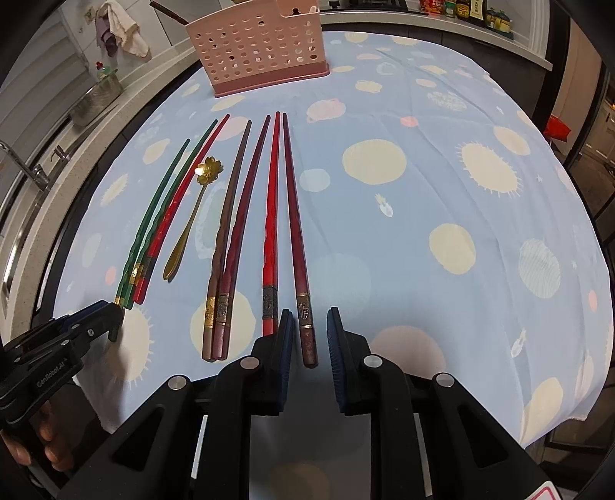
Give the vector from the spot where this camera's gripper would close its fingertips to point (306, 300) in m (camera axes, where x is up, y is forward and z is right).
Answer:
(0.013, 0.002, -0.002)

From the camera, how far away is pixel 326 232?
0.15m

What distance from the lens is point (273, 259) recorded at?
14.6 cm

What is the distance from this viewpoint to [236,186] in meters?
0.18

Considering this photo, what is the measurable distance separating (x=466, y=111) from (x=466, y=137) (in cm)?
6.2

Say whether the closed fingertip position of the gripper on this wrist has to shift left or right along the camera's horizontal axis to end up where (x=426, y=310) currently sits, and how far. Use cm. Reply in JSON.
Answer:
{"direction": "right", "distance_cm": 6.3}

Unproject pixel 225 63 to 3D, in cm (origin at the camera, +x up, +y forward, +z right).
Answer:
(28.2, 24.2, -12.0)

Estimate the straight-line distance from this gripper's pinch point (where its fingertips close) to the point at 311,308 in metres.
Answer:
0.009

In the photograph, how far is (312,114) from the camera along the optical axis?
215 mm

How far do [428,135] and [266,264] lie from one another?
182mm

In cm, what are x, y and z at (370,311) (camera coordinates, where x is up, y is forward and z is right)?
(-2.8, 12.3, 3.3)

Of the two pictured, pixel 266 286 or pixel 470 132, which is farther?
pixel 470 132

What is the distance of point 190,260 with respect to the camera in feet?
0.52

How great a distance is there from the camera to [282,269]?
143 mm

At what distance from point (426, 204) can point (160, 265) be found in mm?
202

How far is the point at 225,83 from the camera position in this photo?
276 mm

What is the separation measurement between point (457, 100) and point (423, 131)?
0.11 meters

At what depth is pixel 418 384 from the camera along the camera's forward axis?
7.1 centimetres

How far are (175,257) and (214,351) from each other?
0.08 meters

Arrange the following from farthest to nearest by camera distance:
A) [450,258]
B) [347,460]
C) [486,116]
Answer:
1. [486,116]
2. [450,258]
3. [347,460]

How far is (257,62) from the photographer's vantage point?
245 mm

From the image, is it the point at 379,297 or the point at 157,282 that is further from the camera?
the point at 157,282

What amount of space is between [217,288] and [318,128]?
16.7cm

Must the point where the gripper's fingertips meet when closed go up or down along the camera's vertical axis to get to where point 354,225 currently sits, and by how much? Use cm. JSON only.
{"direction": "up", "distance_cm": 5.8}

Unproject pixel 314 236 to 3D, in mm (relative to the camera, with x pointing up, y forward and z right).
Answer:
(14, 150, 3)

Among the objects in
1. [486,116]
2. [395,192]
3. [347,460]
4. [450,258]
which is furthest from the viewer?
[486,116]
